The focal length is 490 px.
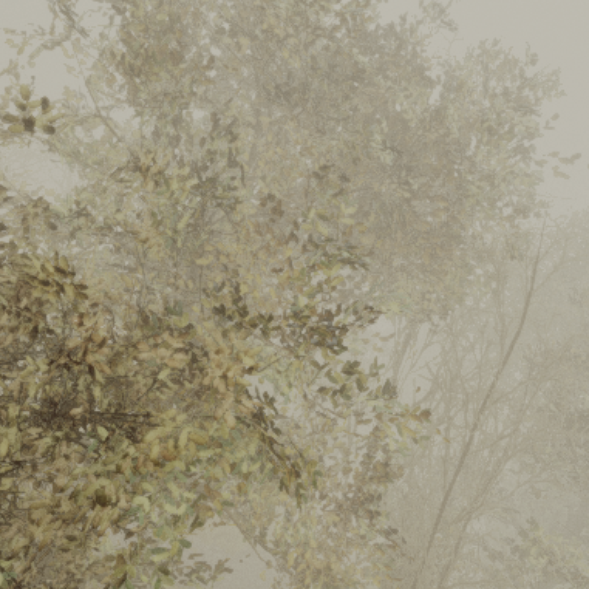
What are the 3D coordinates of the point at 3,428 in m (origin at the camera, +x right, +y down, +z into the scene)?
(-2.12, 0.95, 3.98)

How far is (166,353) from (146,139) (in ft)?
13.0

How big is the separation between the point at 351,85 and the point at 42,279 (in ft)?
17.2

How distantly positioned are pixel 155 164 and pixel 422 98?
4.89 metres

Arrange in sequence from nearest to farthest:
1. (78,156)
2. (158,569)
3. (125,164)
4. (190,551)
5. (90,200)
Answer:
(158,569)
(125,164)
(78,156)
(90,200)
(190,551)

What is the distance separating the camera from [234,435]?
4.20 metres

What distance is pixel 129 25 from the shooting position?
4.85 m

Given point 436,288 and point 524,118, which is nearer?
point 524,118

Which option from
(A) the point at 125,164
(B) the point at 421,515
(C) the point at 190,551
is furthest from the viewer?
(C) the point at 190,551

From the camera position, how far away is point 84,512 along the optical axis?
355cm

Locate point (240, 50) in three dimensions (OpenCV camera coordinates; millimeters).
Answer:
(-709, -3263, 6300)

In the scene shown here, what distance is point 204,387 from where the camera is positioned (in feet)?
16.2

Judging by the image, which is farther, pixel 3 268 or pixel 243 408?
pixel 3 268

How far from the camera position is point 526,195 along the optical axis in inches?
371

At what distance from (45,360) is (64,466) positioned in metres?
0.82

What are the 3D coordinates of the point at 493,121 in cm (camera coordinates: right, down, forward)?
(293, -256, 679)

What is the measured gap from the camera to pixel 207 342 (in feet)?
13.0

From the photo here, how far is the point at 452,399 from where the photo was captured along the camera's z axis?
917 centimetres

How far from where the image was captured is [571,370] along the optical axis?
36.4ft

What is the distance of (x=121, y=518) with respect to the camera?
4607 millimetres

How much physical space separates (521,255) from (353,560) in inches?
989

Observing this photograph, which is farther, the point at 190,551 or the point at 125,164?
the point at 190,551

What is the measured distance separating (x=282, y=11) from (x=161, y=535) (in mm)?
5388
